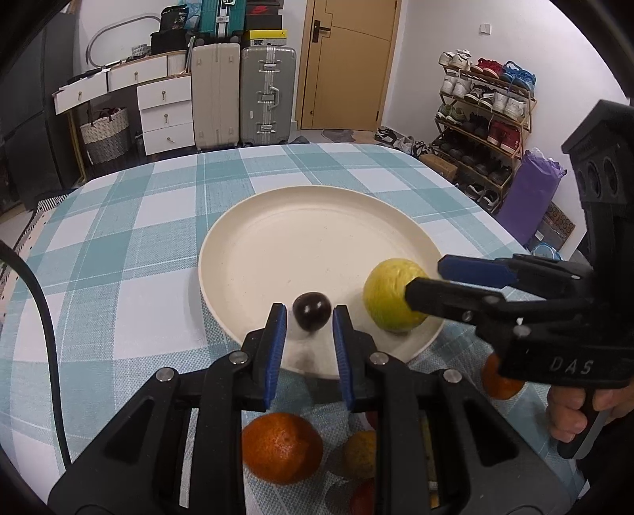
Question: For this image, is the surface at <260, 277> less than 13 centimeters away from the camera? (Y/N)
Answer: N

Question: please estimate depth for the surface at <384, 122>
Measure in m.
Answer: 2.236

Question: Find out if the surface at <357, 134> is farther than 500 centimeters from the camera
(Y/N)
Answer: N

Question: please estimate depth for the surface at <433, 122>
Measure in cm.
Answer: 167.8

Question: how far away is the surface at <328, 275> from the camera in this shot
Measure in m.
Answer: 0.196

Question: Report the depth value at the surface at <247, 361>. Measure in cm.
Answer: 7.7

